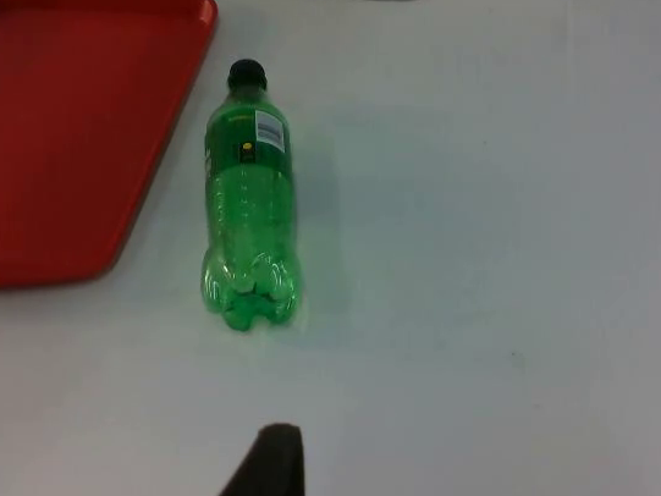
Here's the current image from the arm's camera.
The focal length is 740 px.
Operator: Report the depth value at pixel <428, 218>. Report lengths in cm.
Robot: Close to 53.2 cm.
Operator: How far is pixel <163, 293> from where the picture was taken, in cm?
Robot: About 49.9 cm.
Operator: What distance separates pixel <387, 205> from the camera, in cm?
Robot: It's 54.3 cm away.
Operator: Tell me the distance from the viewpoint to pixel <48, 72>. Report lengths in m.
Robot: About 0.670 m from the camera.
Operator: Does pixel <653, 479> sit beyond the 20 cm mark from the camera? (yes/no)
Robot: Yes.
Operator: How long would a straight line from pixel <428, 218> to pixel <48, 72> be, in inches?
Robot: About 14.6 in, straight-line.
